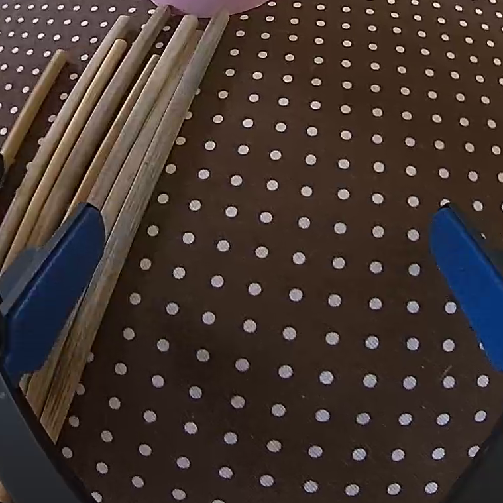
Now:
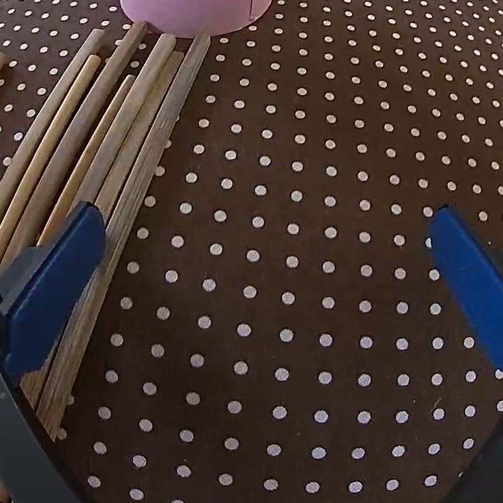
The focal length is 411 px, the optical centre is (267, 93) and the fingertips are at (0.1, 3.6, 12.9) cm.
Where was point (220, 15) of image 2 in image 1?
out of view
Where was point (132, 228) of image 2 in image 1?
[151, 196]
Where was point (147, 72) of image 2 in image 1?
[170, 52]
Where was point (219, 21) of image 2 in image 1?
[235, 0]
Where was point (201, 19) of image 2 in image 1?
out of view
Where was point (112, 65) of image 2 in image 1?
[136, 48]
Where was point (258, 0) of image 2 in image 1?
out of view
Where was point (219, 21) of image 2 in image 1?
[234, 0]
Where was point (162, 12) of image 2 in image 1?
out of view
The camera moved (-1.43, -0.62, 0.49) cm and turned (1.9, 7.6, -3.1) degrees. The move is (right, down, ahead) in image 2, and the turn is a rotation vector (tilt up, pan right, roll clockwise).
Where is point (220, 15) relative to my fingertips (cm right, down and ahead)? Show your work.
In image 1: out of view, so can't triangulate
Estimated depth ≈ 16.9 cm
Right of the camera = (x - centre x) × depth / focal length = (220 - 267) × 16.9 / 411 = -1.9 cm
Down from the camera = (y - centre y) × depth / focal length = (15 - 93) × 16.9 / 411 = -3.2 cm
Offset = (right, down, depth) - fingertips = (-1.9, -3.2, 16.9) - (0.1, 3.6, 12.9) = (-2.0, -6.8, 4.0) cm
Would closing now pinch that exact spot? no
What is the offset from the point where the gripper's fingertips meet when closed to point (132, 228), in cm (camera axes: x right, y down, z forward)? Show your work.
In image 1: (151, 196)
Lens distortion: too large to triangulate
Estimated depth ≈ 11.6 cm
Right of the camera ≈ -4.1 cm
Down from the camera ≈ 4.1 cm
Offset = (right, down, depth) - fingertips = (-4.1, 4.1, 11.6) - (0.1, 3.6, 12.9) = (-4.2, 0.5, -1.3) cm
Would closing now pinch that exact spot? maybe
